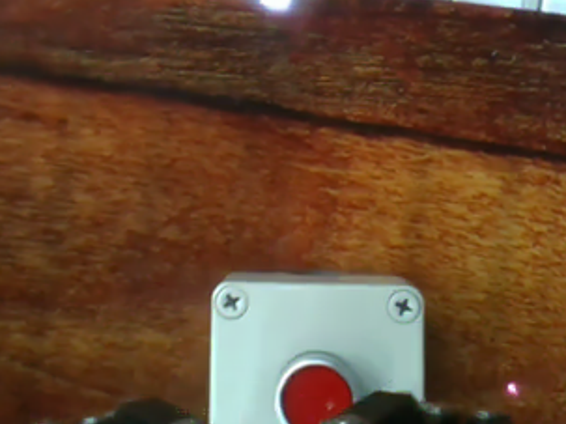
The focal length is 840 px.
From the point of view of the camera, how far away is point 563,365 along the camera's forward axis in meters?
0.367

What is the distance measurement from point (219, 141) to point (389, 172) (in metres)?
0.076

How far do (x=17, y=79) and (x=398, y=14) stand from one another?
0.172 metres

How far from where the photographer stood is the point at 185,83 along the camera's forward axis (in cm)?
37.2

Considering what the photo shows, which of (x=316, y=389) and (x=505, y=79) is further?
(x=505, y=79)

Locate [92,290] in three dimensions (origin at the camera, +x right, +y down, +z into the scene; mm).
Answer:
(-84, 34, 373)

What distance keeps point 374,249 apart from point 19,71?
0.577ft

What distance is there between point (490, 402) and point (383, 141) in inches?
4.77

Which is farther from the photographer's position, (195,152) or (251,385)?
(195,152)

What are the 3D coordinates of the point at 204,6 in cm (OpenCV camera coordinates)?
(-3.5, -9.2, 37.2)

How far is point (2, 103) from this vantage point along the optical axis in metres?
0.374

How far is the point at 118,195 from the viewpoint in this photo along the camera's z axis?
372 mm

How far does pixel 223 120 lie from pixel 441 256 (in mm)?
113

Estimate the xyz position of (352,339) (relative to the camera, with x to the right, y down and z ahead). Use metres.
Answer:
(0.021, 0.039, 0.263)

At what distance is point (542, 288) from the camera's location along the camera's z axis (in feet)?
1.204

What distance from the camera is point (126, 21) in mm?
373

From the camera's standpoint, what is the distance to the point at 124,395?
37.2 cm

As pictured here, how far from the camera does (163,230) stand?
0.372 metres

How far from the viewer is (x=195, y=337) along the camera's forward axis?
371 millimetres

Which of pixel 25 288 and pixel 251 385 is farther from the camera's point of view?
pixel 25 288

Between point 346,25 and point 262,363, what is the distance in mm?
172
